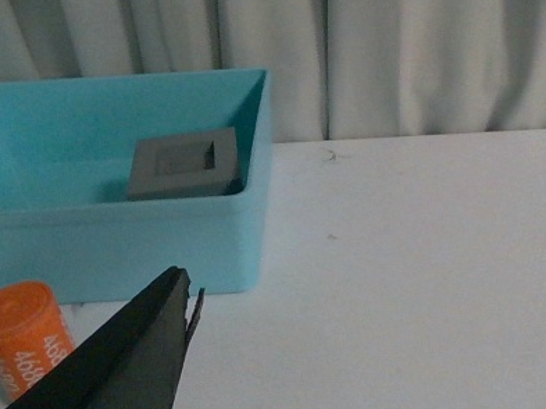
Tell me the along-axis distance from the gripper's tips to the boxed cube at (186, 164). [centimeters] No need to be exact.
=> Along where the gripper points, the separation between its tips and the boxed cube at (186, 164) is 32 centimeters.
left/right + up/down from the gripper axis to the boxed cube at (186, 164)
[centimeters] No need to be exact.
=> To line the gripper up with the boxed cube at (186, 164) in its own frame, it should move 14 centimeters to the left and 18 centimeters down.
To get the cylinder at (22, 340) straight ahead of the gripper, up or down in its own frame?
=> In gripper coordinates, pointing straight at the cylinder at (22, 340) requires the gripper to move down.
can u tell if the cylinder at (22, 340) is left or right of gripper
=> To bring the tool in line with the cylinder at (22, 340), nudge it left.
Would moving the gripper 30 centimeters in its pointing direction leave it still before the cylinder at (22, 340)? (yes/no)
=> No.
